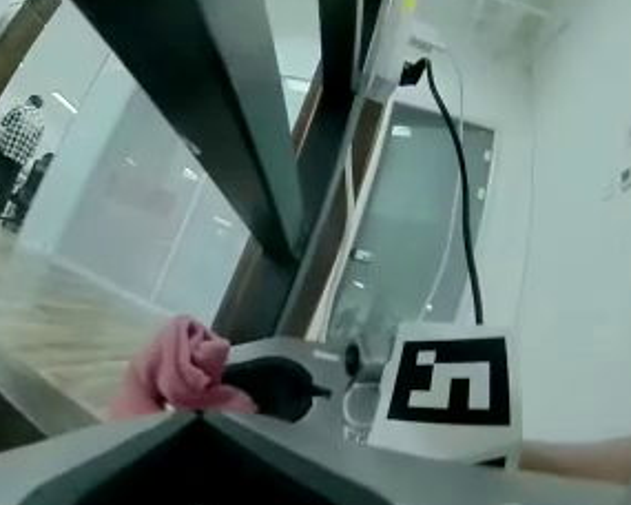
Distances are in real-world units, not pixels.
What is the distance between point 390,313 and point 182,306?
1547 millimetres

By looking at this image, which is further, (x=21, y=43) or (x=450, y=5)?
(x=450, y=5)

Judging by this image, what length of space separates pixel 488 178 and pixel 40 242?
12.104 ft

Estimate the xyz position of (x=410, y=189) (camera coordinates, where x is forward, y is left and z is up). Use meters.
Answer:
(2.600, -0.723, 0.466)

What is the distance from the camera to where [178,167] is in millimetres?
2634

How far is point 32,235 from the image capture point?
2132 millimetres

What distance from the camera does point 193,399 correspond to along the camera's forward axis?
0.167m

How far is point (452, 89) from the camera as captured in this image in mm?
2688

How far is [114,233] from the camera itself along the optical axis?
8.187 ft

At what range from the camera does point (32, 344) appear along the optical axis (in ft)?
2.145

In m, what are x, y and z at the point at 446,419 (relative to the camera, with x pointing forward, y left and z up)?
(0.139, -0.058, -0.069)

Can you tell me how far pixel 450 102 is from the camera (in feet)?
8.750

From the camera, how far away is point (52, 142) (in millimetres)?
2874

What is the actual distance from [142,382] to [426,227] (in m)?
2.554

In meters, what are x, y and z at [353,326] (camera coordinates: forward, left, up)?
(2.472, -0.281, -0.530)

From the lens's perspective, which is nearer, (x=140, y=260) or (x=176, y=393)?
(x=176, y=393)

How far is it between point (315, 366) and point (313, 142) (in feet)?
0.654

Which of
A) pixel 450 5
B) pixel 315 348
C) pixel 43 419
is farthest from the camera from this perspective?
pixel 450 5

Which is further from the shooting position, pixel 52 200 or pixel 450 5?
pixel 450 5

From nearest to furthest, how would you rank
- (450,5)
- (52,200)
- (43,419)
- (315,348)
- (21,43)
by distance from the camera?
(315,348)
(43,419)
(21,43)
(52,200)
(450,5)

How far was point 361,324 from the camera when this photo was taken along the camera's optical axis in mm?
2474

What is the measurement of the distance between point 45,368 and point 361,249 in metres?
2.203

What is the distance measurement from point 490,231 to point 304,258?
251.1 cm
